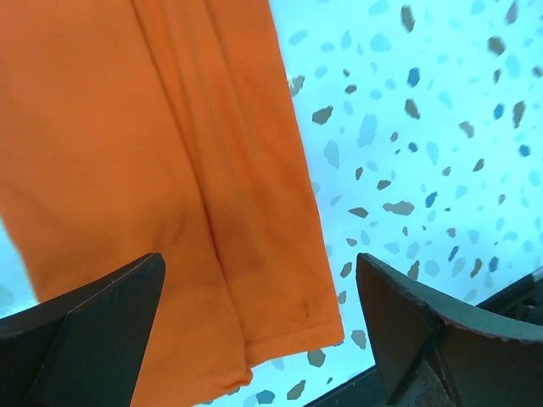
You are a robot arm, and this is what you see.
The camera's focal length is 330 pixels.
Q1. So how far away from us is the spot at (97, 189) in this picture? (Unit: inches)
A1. 7.9 inches

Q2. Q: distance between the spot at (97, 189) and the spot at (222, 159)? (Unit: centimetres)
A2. 7.8 centimetres

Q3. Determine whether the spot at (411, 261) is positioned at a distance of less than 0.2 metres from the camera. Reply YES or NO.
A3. NO

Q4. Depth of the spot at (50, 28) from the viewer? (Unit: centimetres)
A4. 18.1 centimetres

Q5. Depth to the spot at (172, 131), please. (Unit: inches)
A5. 8.1 inches

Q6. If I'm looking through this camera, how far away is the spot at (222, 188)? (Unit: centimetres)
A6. 21.6 centimetres

